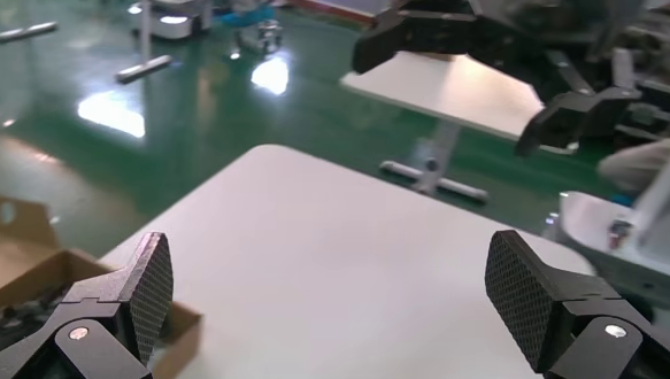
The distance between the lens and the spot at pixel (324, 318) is 57 centimeters.
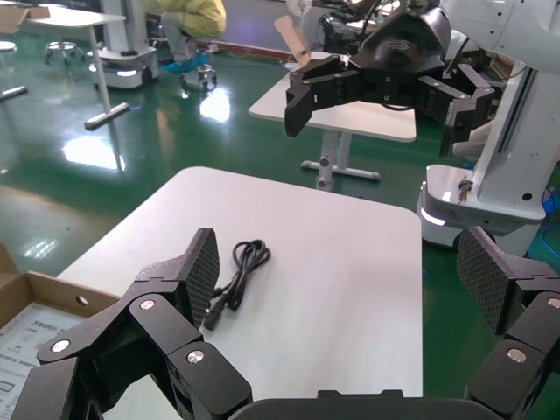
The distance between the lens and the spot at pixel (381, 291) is 62 centimeters.
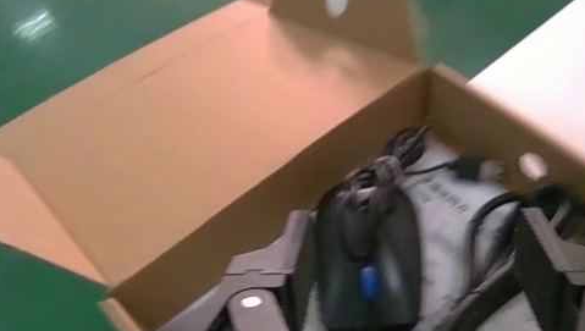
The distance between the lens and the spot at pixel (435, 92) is 33 centimeters.
